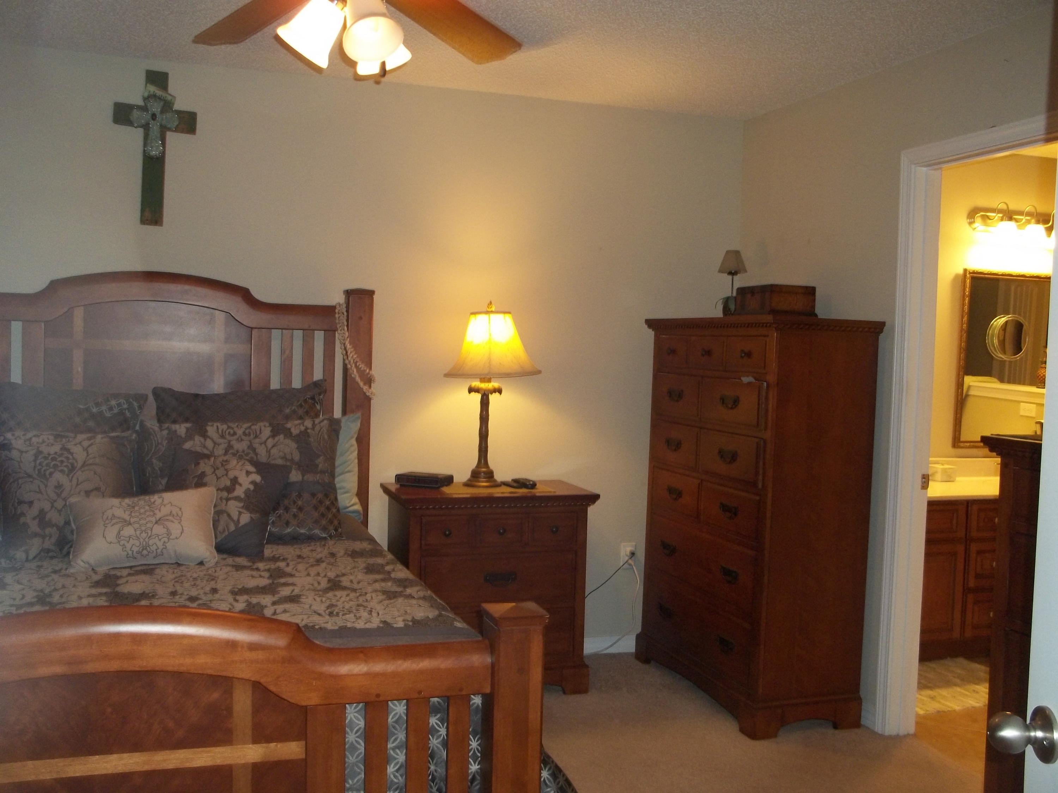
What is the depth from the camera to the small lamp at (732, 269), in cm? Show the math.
Edges: (741, 253), (722, 314)
Physical size parallel to the image plane ≈ 26.0 cm
Size in the image = √((741 − 722)² + (314 − 253)²) = 64 px
Focal length ≈ 1010 px
Distance from the camera = focal length × physical size / size in the image = 1010 × 26.0 / 64 = 410.3 cm
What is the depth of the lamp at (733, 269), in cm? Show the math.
Edges: (740, 253), (722, 314)
Physical size parallel to the image plane ≈ 26.0 cm
Size in the image = √((740 − 722)² + (314 − 253)²) = 64 px
Distance from the camera = focal length × physical size / size in the image = 1010 × 26.0 / 64 = 410.3 cm
